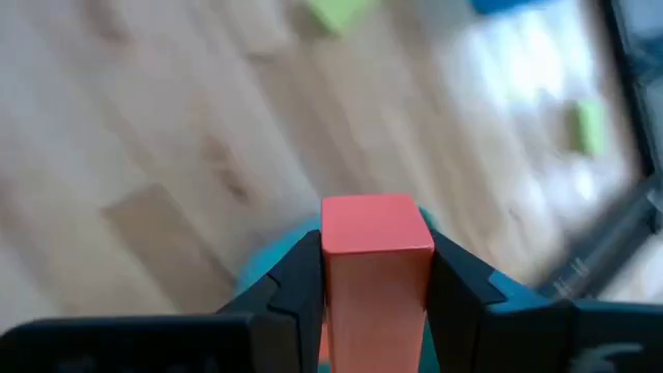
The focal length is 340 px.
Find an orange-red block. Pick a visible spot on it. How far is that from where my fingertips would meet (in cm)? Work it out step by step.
Where the fingertips would meet: pixel (369, 245), depth ≈ 10.9 cm
Orange-red block: pixel (376, 236), depth ≈ 9.1 cm
Ahead = object depth - fingertip depth = 9.1 - 10.9 = -1.8 cm
Right of the fingertips ≈ 0.0 cm
Down from the fingertips ≈ -0.5 cm
Total distance = √(ahead² + right² + down²) = √((-1.8)² + 0.0² + (-0.5)²) = 1.9 cm
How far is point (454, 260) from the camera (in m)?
0.081
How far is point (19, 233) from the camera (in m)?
0.200
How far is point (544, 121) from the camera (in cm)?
37.2
